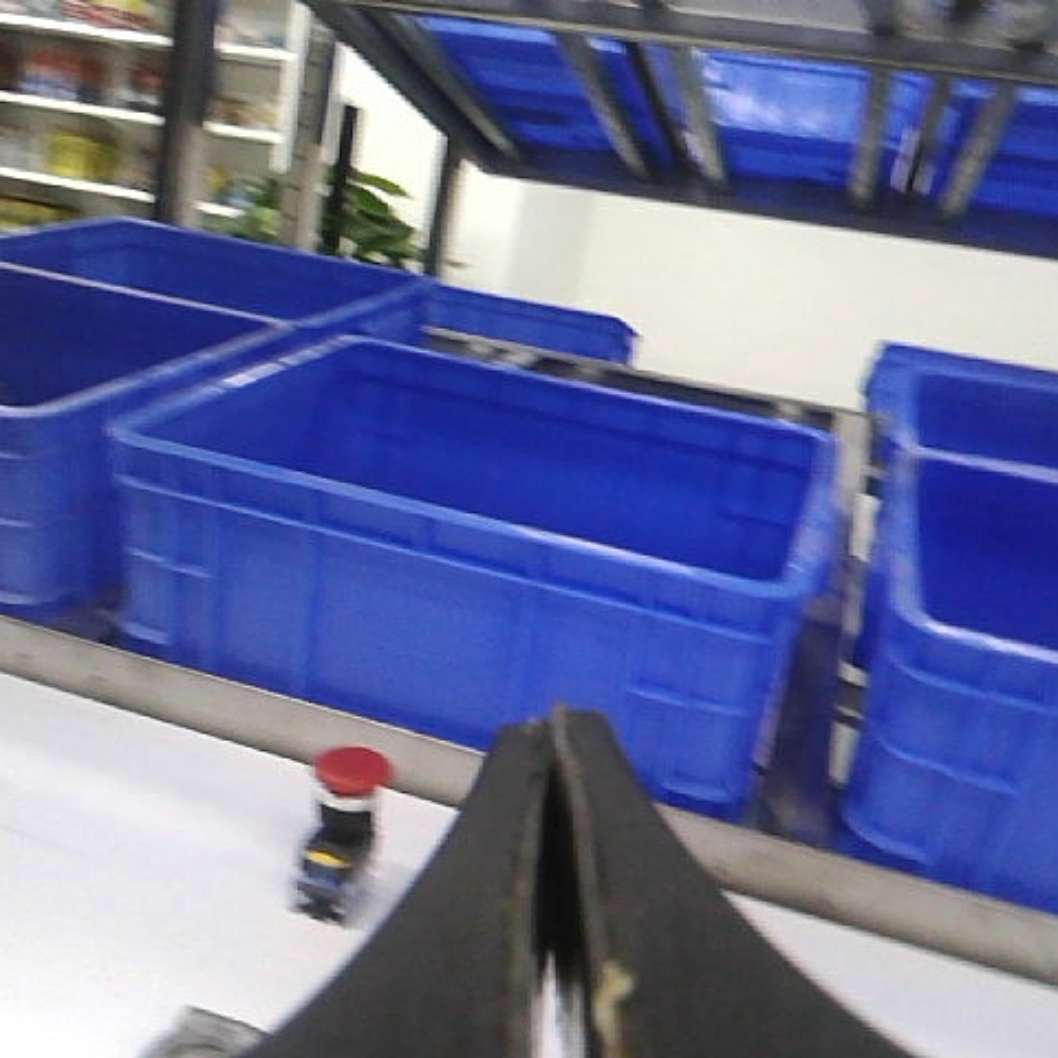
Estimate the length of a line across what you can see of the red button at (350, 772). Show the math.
Physical size ≈ 3.5 cm
Opposite edges: (316, 772), (391, 772)
Size in the image = 391 − 316 = 75 px
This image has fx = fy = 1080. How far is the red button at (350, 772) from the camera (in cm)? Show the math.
Distance = focal length × physical size ÷ size in the image = 1080 × 3.5 ÷ 75 = 50.4 cm
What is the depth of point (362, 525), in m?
0.620
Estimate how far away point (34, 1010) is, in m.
0.441
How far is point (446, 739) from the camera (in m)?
0.657
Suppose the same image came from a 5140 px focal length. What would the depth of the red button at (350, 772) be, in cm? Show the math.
Distance = focal length × physical size ÷ size in the image = 5140 × 3.5 ÷ 75 = 239.9 cm
